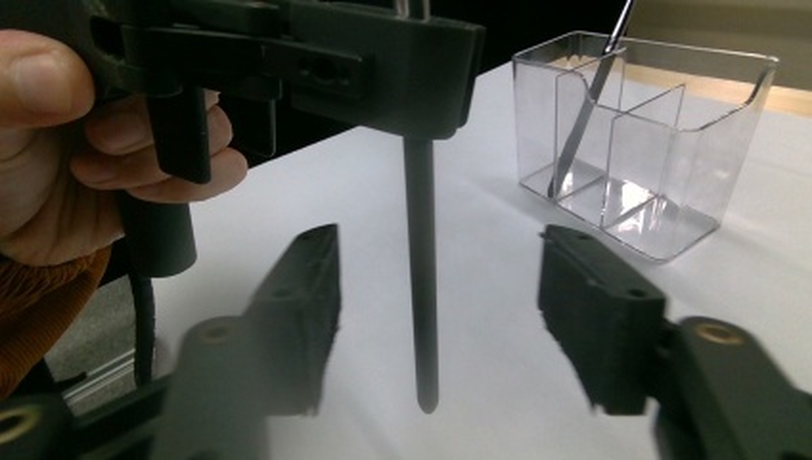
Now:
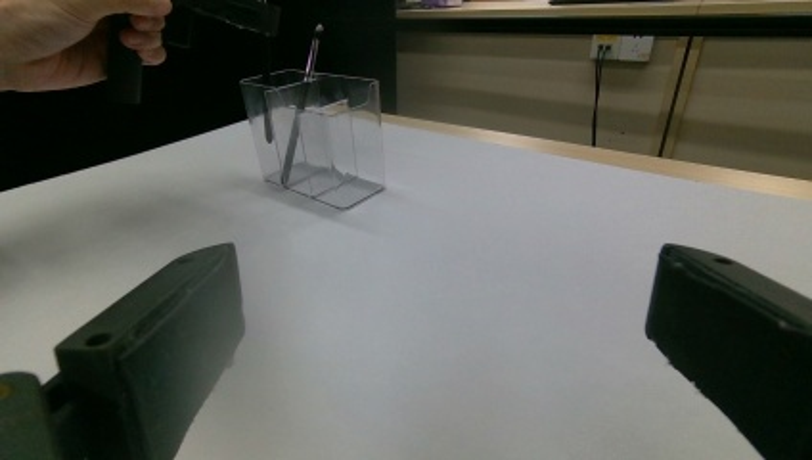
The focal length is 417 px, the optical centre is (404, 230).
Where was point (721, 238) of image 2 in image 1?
out of view
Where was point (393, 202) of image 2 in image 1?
[742, 255]
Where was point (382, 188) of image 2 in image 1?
[716, 225]
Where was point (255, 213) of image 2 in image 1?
[520, 245]
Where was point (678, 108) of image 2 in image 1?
out of view
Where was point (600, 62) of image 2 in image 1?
out of view
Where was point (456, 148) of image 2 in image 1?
out of view
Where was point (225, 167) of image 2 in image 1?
[463, 156]
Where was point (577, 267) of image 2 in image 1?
out of view
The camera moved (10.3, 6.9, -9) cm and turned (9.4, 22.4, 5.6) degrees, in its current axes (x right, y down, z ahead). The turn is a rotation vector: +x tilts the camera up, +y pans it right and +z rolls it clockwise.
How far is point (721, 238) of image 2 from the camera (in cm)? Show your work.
In image 1: out of view, so can't triangulate
Depth by eye: about 29.4 cm
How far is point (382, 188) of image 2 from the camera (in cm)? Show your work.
In image 1: (716, 225)
Lens distortion: small
Corrected for the turn = (716, 225) rotated by (-9.4, -22.4, -5.6) degrees = (514, 271)
Shift in x = 514 - 382 = 132 px
Pixels from centre = 514 - 404 = 110 px
Depth = (focal length * move right - pixels from centre * move ahead) / shift = (417 * 10.3 - 110 * (-9)) / 132 = (4295.1 - (-990)) / 132 = 5285.1 / 132 = 40.0 cm
